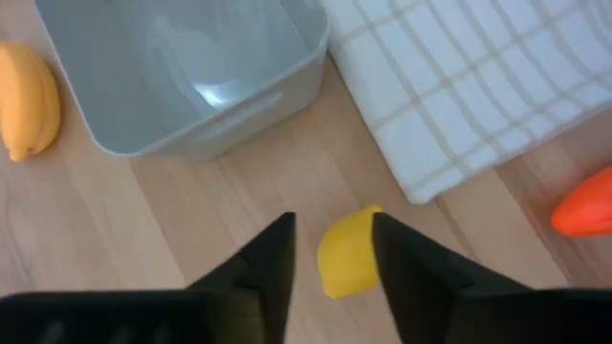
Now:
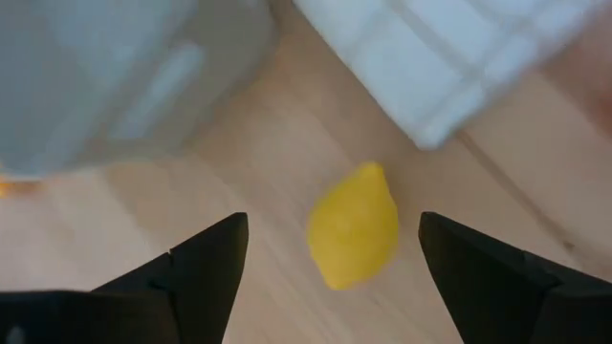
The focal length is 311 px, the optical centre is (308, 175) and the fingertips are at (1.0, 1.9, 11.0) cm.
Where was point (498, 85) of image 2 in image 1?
[473, 174]
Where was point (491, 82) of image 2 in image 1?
[469, 171]
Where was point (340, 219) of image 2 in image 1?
[346, 245]
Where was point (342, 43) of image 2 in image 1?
[374, 117]
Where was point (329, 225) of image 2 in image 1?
[336, 248]
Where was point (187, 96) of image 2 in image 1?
[247, 125]
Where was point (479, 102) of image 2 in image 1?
[459, 182]
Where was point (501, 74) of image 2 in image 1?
[476, 167]
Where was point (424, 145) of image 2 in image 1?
[414, 200]
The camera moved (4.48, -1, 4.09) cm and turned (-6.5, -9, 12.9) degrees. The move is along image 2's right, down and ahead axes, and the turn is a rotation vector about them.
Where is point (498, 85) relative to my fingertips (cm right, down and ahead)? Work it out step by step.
In image 1: (473, 174)
Lens distortion: small
With the camera's turn undone = (473, 174) rotated by (6.5, 9, -12.9) degrees = (535, 89)
Disparity in x = 535 - 498 = 37 px
Pixels from centre = 535 - 308 = 227 px
Depth = (focal length * move right - pixels from centre * move ahead) / disparity = (311 * 4.48 - 227 * 4.09) / 37 = (1393.28 - 928.43) / 37 = 464.85 / 37 = 12.6 cm
Right of the camera = (x - centre x) * depth / focal length = (498 - 308) * 12.6 / 311 = 7.7 cm
Down from the camera = (y - centre y) * depth / focal length = (85 - 175) * 12.6 / 311 = -3.6 cm
Offset = (right, down, depth) - fingertips = (7.7, -3.6, 12.6) - (1.0, 1.9, 11.0) = (6.7, -5.5, 1.6) cm
If I closed now, would that point be between the fingertips? no
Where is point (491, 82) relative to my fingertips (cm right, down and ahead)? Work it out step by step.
In image 1: (469, 171)
Lens distortion: small
With the camera's turn undone = (469, 171) rotated by (6.5, 9, -12.9) degrees = (530, 87)
Disparity in x = 530 - 491 = 39 px
Pixels from centre = 530 - 308 = 222 px
Depth = (focal length * move right - pixels from centre * move ahead) / disparity = (311 * 4.48 - 222 * 4.09) / 39 = (1393.28 - 907.98) / 39 = 485.3 / 39 = 12.4 cm
Right of the camera = (x - centre x) * depth / focal length = (491 - 308) * 12.4 / 311 = 7.3 cm
Down from the camera = (y - centre y) * depth / focal length = (82 - 175) * 12.4 / 311 = -3.7 cm
Offset = (right, down, depth) - fingertips = (7.3, -3.7, 12.4) - (1.0, 1.9, 11.0) = (6.3, -5.6, 1.4) cm
If I closed now, would that point be between the fingertips? no
